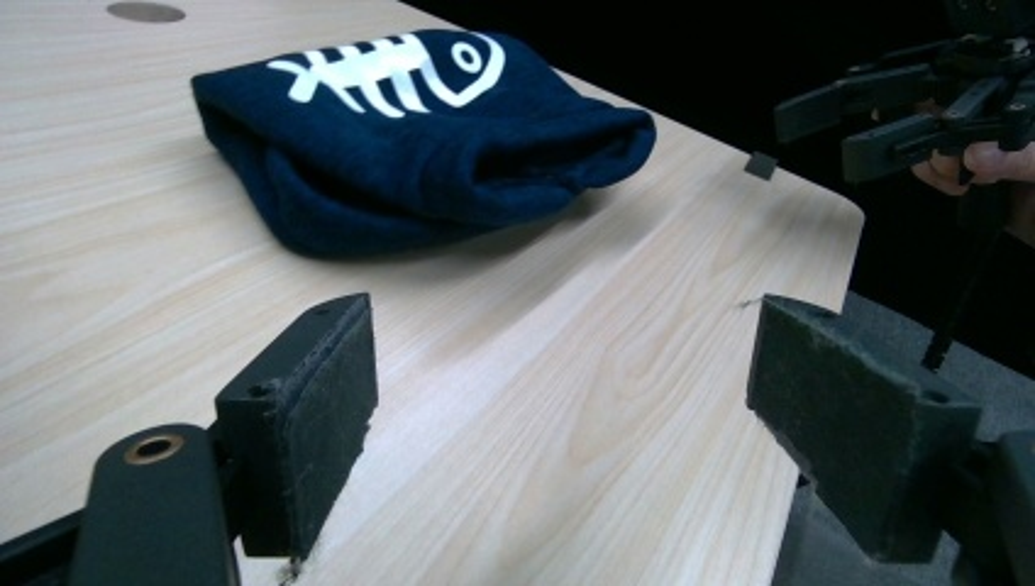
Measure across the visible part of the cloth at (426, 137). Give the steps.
True span ≈ 20.2 cm
Endpoints: (234, 173), (609, 103)
Span in the image = √((609 − 234)² + (173 − 103)²) = 381 px
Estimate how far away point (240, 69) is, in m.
0.248
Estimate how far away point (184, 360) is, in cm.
17.9
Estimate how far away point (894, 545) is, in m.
0.066
